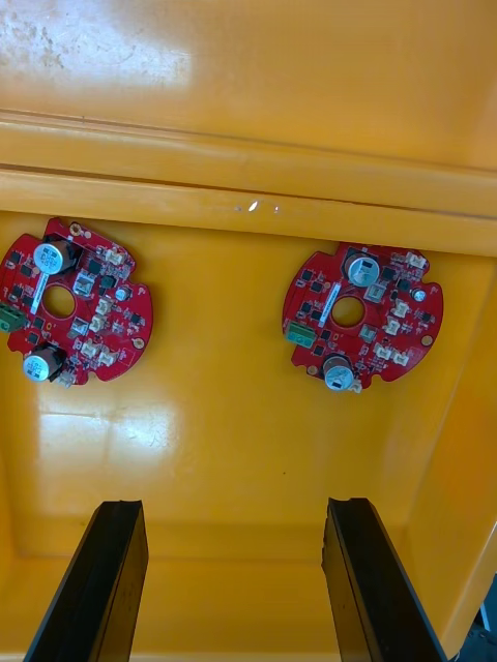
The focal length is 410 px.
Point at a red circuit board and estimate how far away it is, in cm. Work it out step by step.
Location: (308, 297)
Edge pixels: (283, 310), (440, 324)
Span in pixels = √((440 − 283)² + (324 − 310)²) = 158 px
Actual span ≈ 9.2 cm
Depth = focal length × actual span / span in pixels = 410 × 9.2 / 158 = 23.9 cm
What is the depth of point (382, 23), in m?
0.190
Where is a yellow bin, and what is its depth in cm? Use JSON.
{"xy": [342, 90], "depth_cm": 20.0}
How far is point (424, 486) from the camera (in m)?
0.300
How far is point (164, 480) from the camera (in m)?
0.289
